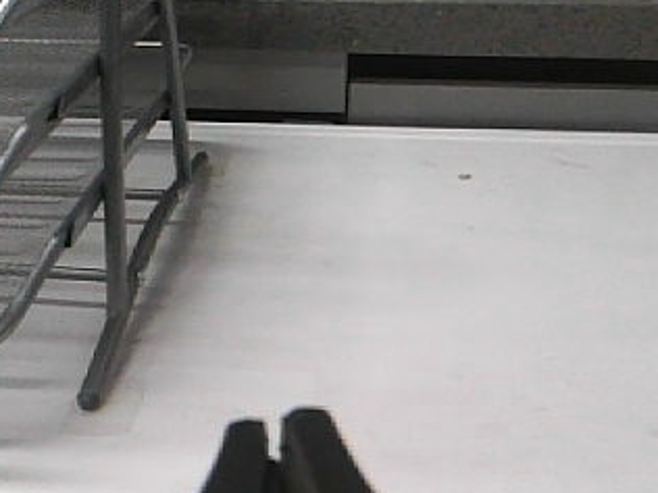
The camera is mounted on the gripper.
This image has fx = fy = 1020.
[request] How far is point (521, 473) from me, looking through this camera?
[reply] 41.5 centimetres
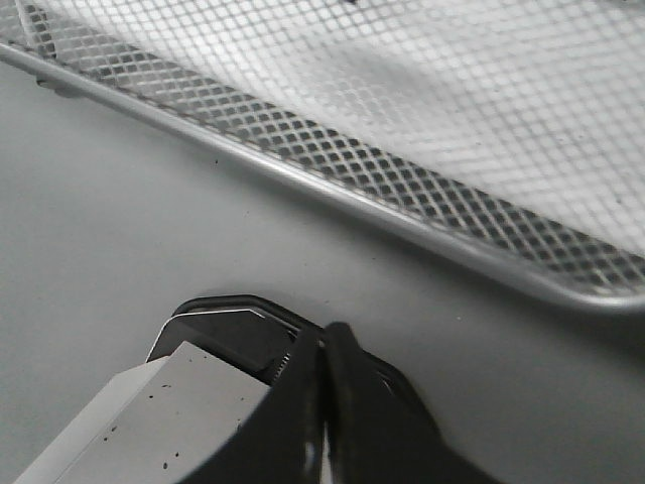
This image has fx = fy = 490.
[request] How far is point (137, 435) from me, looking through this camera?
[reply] 61.4 centimetres
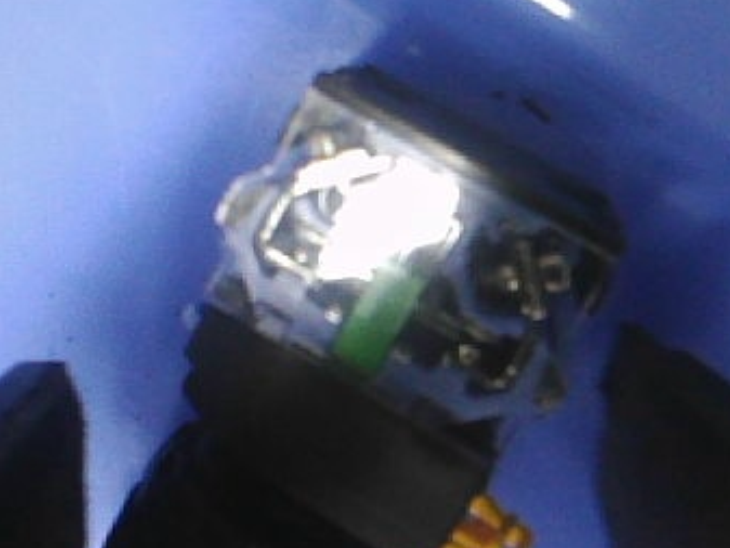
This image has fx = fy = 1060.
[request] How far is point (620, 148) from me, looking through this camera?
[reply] 11.7 centimetres
